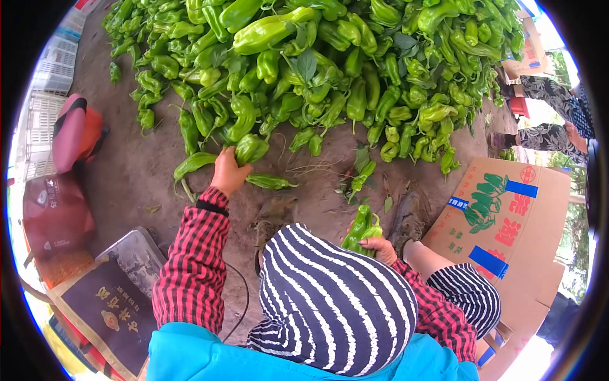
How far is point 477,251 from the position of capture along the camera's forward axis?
0.385 m

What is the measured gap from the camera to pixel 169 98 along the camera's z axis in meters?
0.407

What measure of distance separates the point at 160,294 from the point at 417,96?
64.6 centimetres

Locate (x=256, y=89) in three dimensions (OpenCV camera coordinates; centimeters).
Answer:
(-10.7, -22.9, 38.6)

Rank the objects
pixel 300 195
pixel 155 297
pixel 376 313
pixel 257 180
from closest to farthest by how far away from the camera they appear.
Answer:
pixel 376 313 < pixel 155 297 < pixel 257 180 < pixel 300 195

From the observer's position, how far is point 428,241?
57.8cm

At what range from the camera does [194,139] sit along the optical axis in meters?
0.438

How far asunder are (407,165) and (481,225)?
1.112 ft

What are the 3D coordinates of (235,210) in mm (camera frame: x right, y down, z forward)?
(-178, 49, 481)

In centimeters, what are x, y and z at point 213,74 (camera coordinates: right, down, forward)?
(-20.2, -26.1, 34.3)

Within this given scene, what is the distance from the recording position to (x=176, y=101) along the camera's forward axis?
16.15 inches

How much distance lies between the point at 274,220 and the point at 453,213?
622mm

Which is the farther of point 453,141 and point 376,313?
point 453,141

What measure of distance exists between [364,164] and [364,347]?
50.3cm

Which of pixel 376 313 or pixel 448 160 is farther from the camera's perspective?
pixel 448 160

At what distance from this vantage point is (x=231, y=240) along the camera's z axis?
488 mm

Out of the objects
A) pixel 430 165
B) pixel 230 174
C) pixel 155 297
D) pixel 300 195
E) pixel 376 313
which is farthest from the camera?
pixel 430 165

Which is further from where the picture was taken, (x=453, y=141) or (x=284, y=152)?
(x=453, y=141)

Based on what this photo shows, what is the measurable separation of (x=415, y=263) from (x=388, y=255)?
261 mm

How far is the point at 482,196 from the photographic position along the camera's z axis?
469 millimetres

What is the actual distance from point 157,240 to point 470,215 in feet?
3.366

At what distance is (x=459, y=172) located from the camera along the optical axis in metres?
0.604

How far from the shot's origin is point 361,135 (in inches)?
20.66
